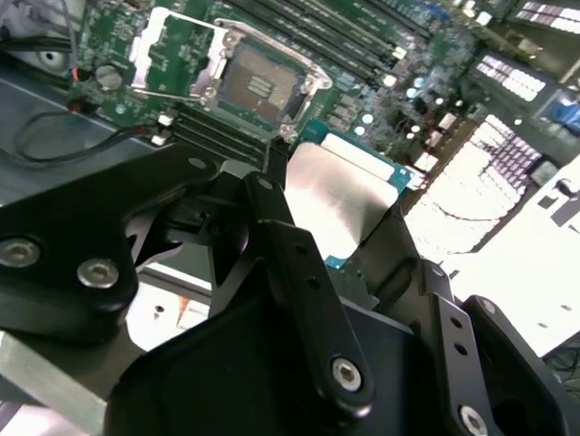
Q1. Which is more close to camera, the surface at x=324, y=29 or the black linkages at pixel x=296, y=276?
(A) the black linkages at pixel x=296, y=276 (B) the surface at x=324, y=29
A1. (A)

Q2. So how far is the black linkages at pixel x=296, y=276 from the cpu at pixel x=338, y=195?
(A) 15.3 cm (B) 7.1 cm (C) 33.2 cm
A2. (B)

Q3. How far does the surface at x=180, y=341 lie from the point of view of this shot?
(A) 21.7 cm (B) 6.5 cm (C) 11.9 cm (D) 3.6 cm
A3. (B)

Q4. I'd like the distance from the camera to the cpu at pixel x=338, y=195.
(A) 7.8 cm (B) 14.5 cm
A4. (B)

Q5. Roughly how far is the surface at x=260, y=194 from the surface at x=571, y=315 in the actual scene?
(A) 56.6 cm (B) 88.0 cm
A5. (A)

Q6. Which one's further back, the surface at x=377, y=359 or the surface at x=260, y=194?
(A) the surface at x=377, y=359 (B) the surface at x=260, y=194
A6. (B)

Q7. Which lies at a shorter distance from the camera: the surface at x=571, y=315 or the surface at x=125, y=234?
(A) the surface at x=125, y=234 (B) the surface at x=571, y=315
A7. (A)

